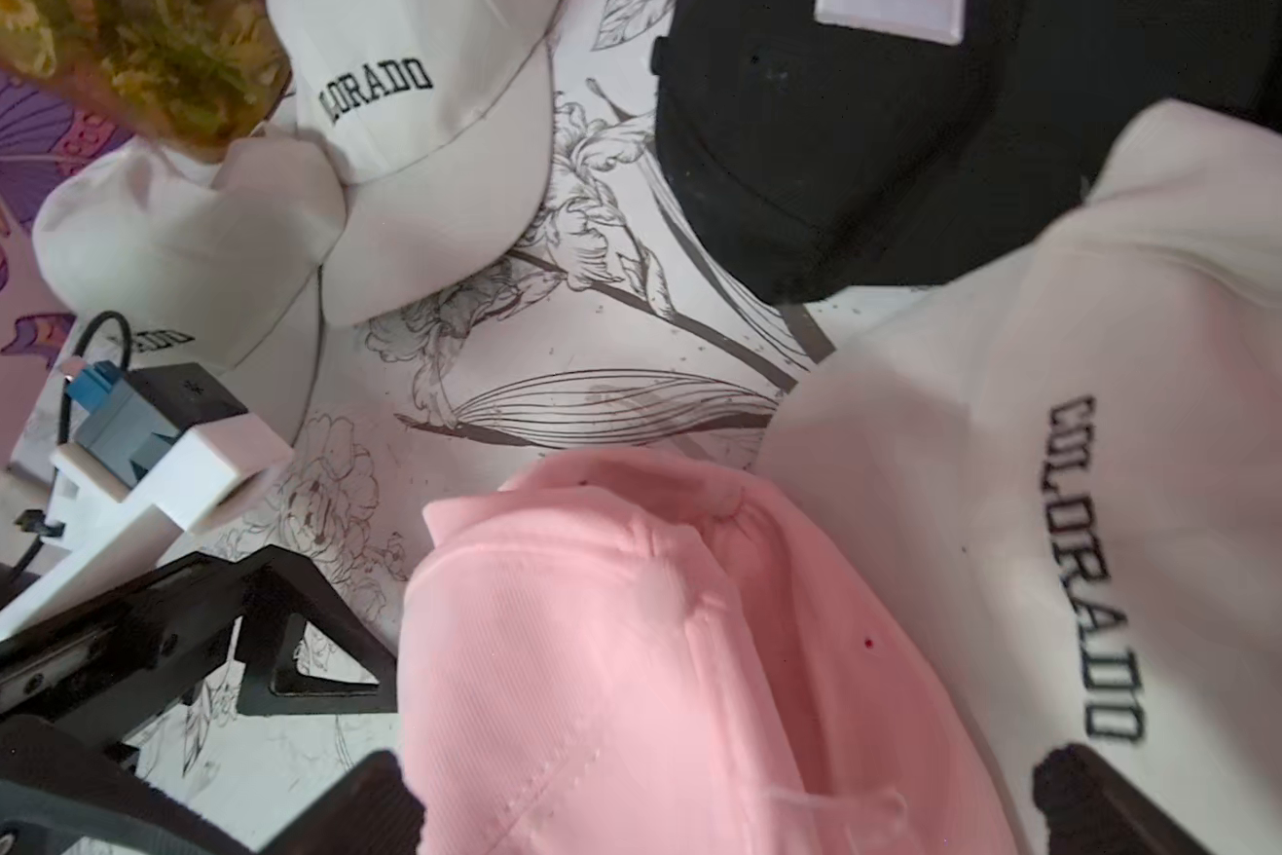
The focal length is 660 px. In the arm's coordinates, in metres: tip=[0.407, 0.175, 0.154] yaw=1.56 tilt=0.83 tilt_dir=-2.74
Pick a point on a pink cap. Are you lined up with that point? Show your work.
Pink cap: at (697, 776)
Where the gripper would land, going straight down: (871, 710)
Gap right in the image ≈ -0.025 m
Gap up in the image ≈ -0.008 m
Image right, in the arm's axes = (cos(yaw), sin(yaw)) = (cos(1.56), sin(1.56)) = (0.011, 1.000)
Image up, in the arm's axes = (-sin(yaw), cos(yaw)) = (-1.000, 0.011)
Move = gap right · image right + gap up · image up = -0.025 · (0.011, 1.000) + (-0.008) · (-1.000, 0.011) = (0.008, -0.025) m
Goal = tip + move = (0.407, 0.175) + (0.008, -0.025) = (0.415, 0.150) m
Length of the move = √(0.008² + (-0.025)²) = 0.026 m
Lined up (within 0.02 m)? 0.026 ≥ 0.02, so no
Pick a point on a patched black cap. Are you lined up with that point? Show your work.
Patched black cap: at (860, 155)
Where the gripper would land, going straight down: (871, 710)
Gap right in the image ≈ 0.006 m
Gap up in the image ≈ 0.161 m
Image right, in the arm's axes = (cos(yaw), sin(yaw)) = (cos(1.56), sin(1.56)) = (0.011, 1.000)
Image up, in the arm's axes = (-sin(yaw), cos(yaw)) = (-1.000, 0.011)
Move = gap right · image right + gap up · image up = 0.006 · (0.011, 1.000) + 0.161 · (-1.000, 0.011) = (-0.161, 0.008) m
Goal = tip + move = (0.407, 0.175) + (-0.161, 0.008) = (0.246, 0.183) m
Length of the move = √((-0.161)² + 0.008²) = 0.161 m
Lined up (within 0.02 m)? 0.161 ≥ 0.02, so no
